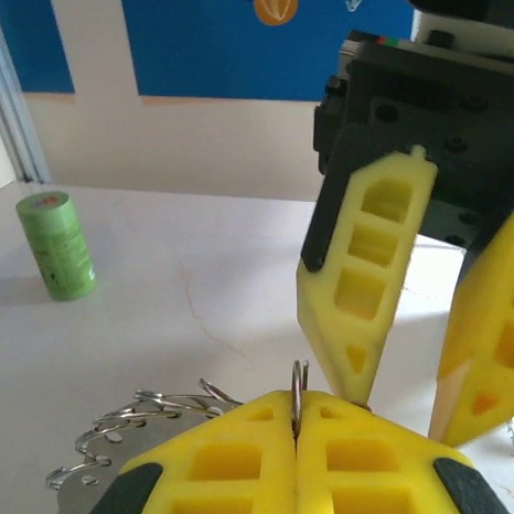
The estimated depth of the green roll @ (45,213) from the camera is 404 millimeters.
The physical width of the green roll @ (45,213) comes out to 48 millimeters.
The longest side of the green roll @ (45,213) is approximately 113 millimeters.
